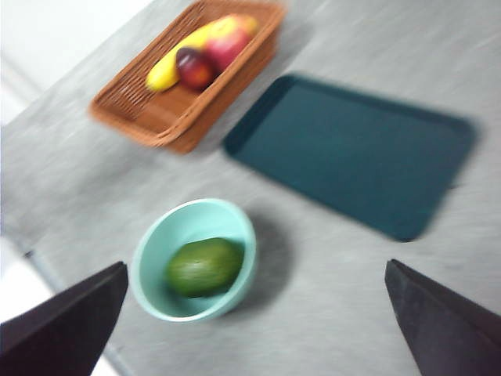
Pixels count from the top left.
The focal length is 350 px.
> How far across, left or right, is the bowl @ (199, 219) from the jaws?
It's 6.2 centimetres left.
> How far does the dark tray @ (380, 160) sit from the gripper fingertips?
Something like 29.8 centimetres.
> Would the hand remain short of the bowl @ (199, 219) following a 40 centimetres forward move along its axis? Answer yes or no.
no
